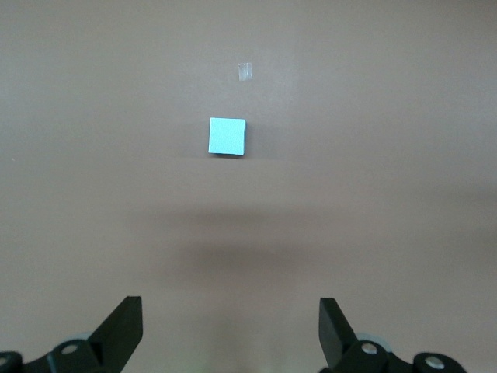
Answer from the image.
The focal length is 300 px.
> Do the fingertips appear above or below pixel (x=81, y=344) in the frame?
above
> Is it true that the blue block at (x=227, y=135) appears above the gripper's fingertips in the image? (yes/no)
yes
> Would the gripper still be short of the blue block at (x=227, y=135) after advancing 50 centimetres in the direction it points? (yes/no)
no
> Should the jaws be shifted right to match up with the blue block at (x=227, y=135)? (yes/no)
no
